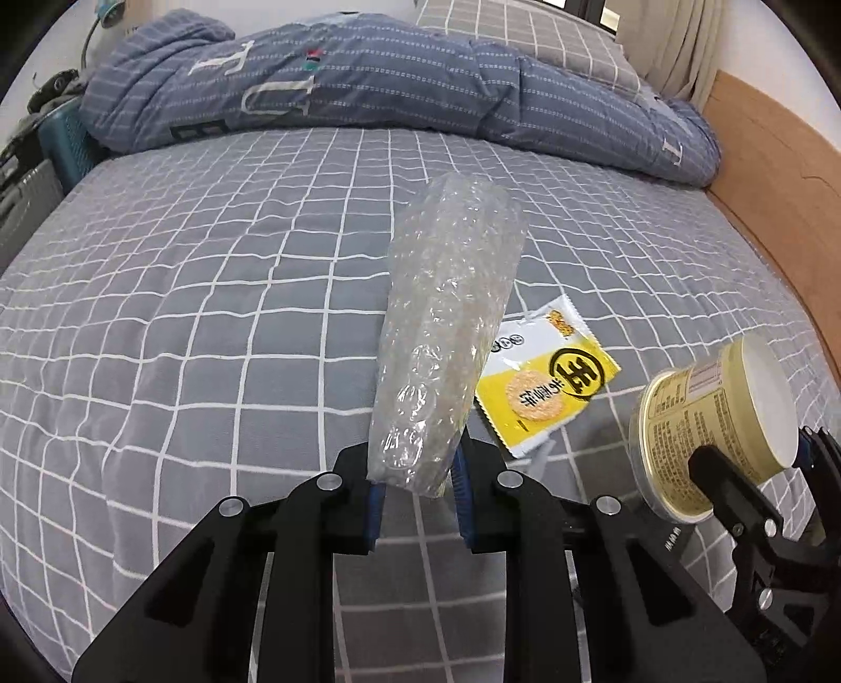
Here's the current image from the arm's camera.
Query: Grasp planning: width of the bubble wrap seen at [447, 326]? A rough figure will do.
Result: 0.04 m.
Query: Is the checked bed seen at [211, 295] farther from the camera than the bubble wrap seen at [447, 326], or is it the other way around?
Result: The checked bed.
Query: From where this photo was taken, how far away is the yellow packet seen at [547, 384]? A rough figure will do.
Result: 0.20 m.
